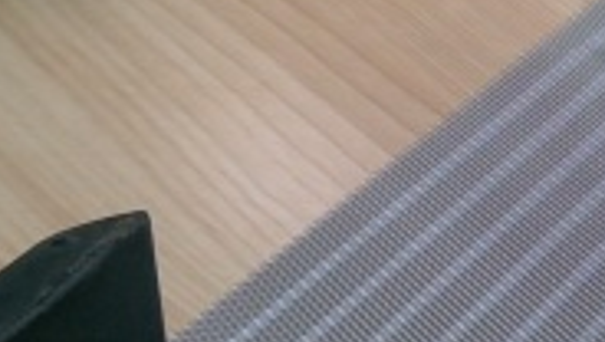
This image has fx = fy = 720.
The estimated depth of the point at 60,103 from the camera is 24.4 cm.
Along the camera's viewing axis, the point at 317,221 is 20.8 cm out.
Comparing the point at 244,323 with the point at 70,323, the nearer to the camera is the point at 70,323.
In camera coordinates, the point at 366,149 has a depth of 22.0 cm.
From the point at 70,323 to the point at 425,284 it is 13.1 cm.
